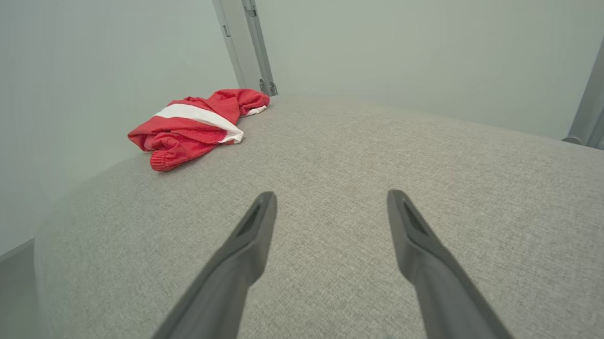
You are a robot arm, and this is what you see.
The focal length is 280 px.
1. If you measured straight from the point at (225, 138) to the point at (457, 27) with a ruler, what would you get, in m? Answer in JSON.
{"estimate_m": 0.483}
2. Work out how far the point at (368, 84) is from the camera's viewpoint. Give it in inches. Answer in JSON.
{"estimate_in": 28.8}
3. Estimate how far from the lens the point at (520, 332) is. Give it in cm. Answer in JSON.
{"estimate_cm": 12.8}
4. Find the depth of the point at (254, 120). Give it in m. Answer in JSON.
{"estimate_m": 0.450}
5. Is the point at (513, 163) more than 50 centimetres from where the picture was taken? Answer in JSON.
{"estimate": false}
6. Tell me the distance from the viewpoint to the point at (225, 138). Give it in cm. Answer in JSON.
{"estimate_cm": 39.0}
